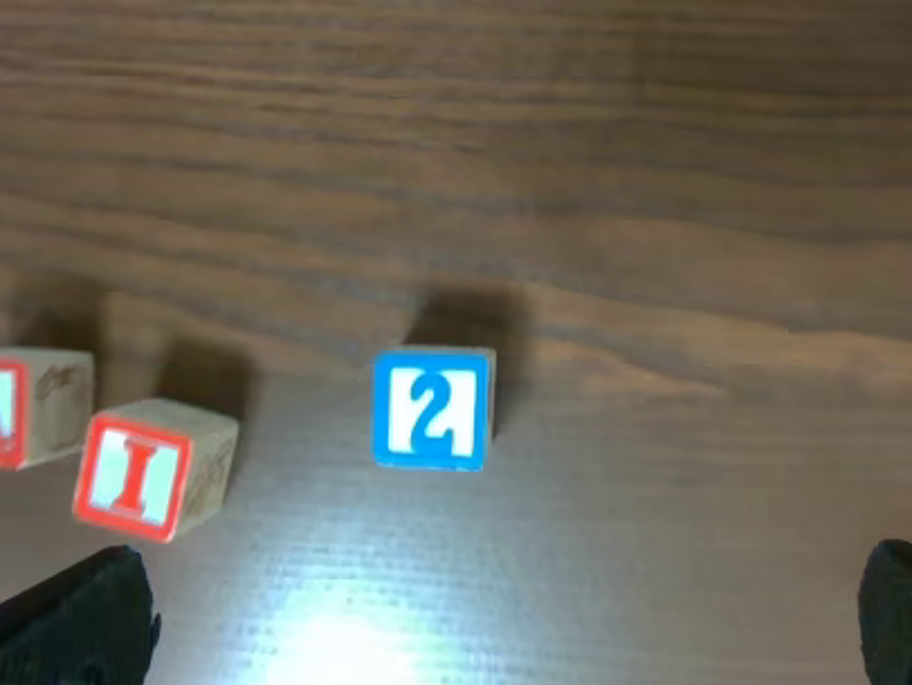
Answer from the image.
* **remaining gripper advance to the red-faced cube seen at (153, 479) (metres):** 0.090
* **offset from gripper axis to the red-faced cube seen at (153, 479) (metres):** left 0.093, down 0.047
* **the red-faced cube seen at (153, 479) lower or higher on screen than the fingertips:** higher
